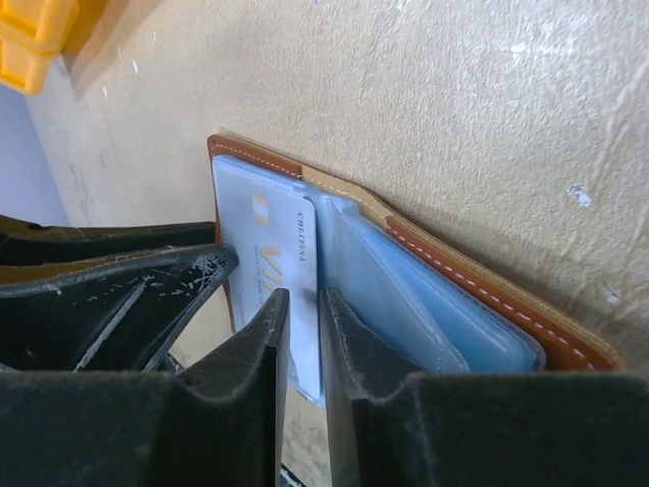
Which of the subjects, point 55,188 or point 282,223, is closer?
point 282,223

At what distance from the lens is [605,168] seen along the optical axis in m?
0.076

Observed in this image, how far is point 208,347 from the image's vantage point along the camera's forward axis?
0.297 m

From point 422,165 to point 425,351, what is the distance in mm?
45

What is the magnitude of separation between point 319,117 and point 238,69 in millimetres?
44

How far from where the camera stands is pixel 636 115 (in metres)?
0.070

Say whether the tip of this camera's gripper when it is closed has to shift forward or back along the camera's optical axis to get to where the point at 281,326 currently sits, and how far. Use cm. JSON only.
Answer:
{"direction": "back", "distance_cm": 4.2}

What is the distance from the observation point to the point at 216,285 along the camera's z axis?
18.0 cm

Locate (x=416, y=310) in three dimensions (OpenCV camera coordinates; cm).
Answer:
(2.2, 1.6, 10.6)

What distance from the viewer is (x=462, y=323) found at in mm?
96

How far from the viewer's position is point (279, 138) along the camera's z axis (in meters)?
0.148

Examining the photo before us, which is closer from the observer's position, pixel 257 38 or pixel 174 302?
pixel 257 38

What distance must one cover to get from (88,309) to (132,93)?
14.0 centimetres

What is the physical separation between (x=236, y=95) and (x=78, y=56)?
8.61 inches

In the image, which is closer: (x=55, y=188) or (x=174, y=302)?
(x=174, y=302)

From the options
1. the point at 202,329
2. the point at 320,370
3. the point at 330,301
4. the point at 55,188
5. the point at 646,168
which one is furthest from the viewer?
the point at 55,188

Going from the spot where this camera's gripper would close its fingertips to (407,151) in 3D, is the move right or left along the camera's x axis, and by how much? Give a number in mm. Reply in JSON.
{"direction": "right", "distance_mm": 26}

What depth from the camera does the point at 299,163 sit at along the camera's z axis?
0.465 feet

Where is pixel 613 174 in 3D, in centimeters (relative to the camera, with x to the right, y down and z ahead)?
(4.9, -1.2, 7.5)

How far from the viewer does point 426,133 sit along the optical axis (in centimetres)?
10.2

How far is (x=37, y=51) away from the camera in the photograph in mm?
241

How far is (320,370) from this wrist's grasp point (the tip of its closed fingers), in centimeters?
3.3

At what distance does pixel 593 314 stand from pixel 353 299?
0.206ft

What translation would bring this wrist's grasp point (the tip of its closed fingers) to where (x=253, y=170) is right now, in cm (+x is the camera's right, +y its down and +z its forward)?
(-1.8, -4.3, 0.2)

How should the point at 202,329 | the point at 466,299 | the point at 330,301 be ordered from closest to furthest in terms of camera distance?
the point at 466,299
the point at 330,301
the point at 202,329

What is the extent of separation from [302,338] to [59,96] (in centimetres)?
37.9

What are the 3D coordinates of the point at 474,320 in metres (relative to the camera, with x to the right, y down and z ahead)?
(0.032, 0.016, 0.094)
